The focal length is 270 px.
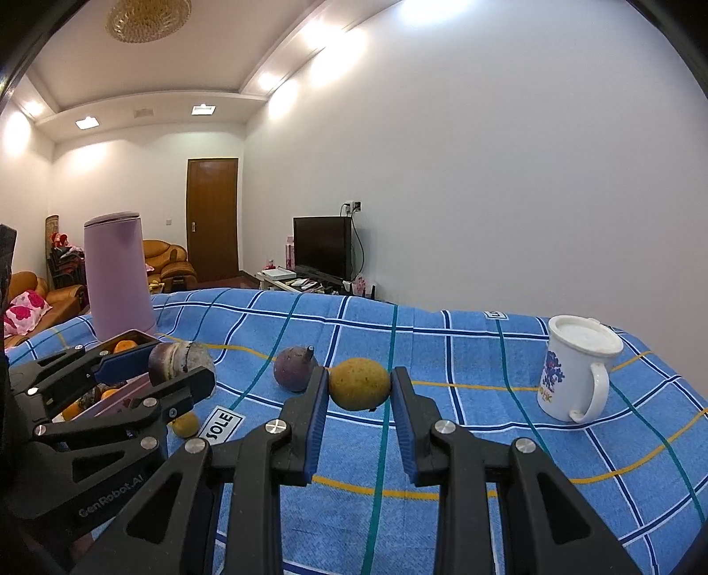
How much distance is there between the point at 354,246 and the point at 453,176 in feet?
2.888

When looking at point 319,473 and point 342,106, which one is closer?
point 319,473

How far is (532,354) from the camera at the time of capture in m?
0.311

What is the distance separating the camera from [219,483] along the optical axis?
0.061 m

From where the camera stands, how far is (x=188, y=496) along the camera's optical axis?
0.145 feet

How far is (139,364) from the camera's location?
13.0cm

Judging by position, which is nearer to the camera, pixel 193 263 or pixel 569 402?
pixel 569 402

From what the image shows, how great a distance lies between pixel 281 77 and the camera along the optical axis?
7.889 feet

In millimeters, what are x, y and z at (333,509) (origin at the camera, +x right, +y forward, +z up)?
(-16, 149, -142)

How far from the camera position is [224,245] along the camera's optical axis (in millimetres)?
4019

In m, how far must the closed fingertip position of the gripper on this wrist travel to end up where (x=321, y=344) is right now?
0.238

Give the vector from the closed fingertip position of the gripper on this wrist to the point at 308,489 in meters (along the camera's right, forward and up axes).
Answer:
(-0.037, 0.034, -0.099)

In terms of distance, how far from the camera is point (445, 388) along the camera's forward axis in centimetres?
29.6

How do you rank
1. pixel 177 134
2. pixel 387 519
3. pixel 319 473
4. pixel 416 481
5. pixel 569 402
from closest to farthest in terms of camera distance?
pixel 416 481, pixel 387 519, pixel 319 473, pixel 569 402, pixel 177 134

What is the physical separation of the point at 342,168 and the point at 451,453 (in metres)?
2.140

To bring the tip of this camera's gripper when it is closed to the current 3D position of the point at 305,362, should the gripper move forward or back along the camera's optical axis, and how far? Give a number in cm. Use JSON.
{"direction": "forward", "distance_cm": 15.3}

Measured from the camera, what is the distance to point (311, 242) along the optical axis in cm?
212.9

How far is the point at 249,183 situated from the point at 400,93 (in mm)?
2980

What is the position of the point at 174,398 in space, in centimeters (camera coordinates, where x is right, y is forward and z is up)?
(-8.8, 10.4, -4.6)

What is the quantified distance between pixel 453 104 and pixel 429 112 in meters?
0.168

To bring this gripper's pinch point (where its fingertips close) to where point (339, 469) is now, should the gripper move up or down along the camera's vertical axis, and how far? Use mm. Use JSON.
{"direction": "down", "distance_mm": 93}

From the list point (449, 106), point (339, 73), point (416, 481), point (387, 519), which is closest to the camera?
point (416, 481)

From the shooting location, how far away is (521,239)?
1.040m

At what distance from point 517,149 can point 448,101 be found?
506 mm

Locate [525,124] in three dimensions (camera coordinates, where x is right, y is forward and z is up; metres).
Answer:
(0.774, 0.866, 0.826)

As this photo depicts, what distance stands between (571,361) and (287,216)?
2846 millimetres

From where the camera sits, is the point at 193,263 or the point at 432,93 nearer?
the point at 432,93
